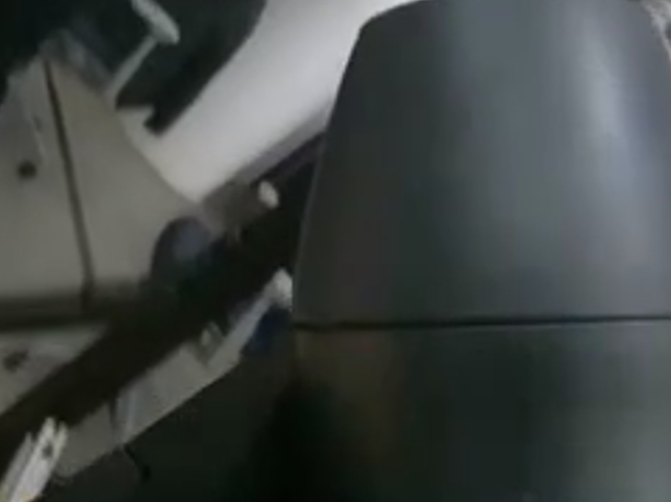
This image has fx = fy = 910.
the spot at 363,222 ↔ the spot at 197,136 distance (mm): 4159
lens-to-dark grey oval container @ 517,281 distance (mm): 79
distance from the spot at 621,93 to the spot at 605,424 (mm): 32
